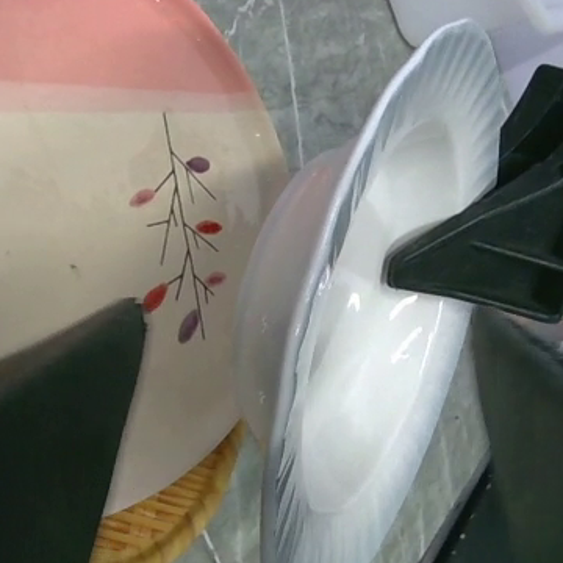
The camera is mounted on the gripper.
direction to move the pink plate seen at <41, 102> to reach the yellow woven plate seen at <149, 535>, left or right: right
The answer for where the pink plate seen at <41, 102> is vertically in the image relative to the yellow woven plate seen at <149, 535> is up.
